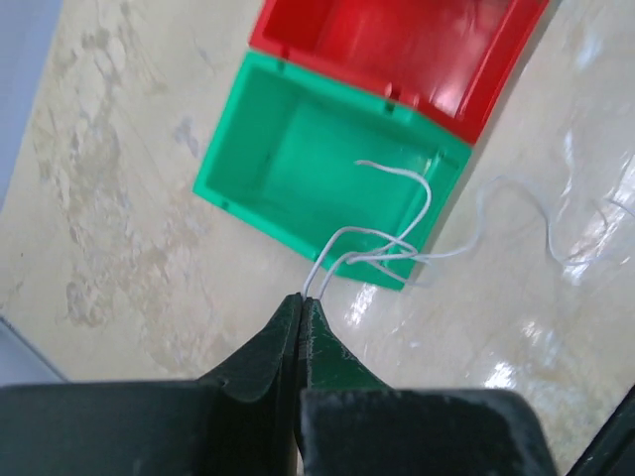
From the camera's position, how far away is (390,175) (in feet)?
1.080

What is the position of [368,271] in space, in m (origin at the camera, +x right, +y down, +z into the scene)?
(0.032, 0.022, 0.282)

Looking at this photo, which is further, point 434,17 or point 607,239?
point 434,17

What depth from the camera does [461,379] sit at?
0.315 m

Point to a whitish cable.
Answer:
(346, 230)

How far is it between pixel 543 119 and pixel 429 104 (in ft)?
0.340

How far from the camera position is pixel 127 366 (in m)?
0.451

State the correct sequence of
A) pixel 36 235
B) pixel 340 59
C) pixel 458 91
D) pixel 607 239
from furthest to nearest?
pixel 36 235
pixel 340 59
pixel 458 91
pixel 607 239

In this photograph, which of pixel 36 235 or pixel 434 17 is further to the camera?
pixel 36 235

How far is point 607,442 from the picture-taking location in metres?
0.277

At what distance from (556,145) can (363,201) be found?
0.153m

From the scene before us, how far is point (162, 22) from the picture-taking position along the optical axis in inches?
16.39

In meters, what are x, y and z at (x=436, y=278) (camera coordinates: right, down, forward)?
(0.093, 0.031, 0.320)

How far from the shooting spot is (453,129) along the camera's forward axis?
26.4 cm

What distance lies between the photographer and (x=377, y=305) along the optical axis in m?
0.339

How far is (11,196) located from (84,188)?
5.70 inches

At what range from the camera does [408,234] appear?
0.286 m

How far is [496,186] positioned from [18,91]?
1.947ft
